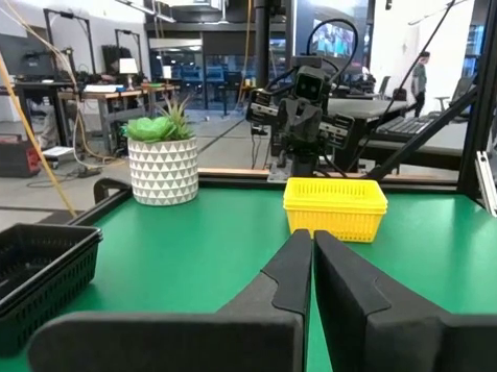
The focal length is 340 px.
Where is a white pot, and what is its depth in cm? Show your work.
Pixel: (164, 160)
Endpoints: (130, 173), (196, 171)
Apparent span = √((196 - 130)² + (173 - 171)²) = 66 px
True span ≈ 12.6 cm
Distance = focal length × true span / apparent span = 340 × 12.6 / 66 = 64.9 cm
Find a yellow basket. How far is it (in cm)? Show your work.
Pixel: (337, 206)
Endpoints: (284, 206), (384, 212)
Apparent span = √((384 - 284)² + (212 - 206)²) = 100 px
True span ≈ 14.8 cm
Distance = focal length × true span / apparent span = 340 × 14.8 / 100 = 50.3 cm
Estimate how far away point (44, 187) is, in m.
3.354
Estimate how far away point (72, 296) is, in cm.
38.0
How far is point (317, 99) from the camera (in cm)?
58.3
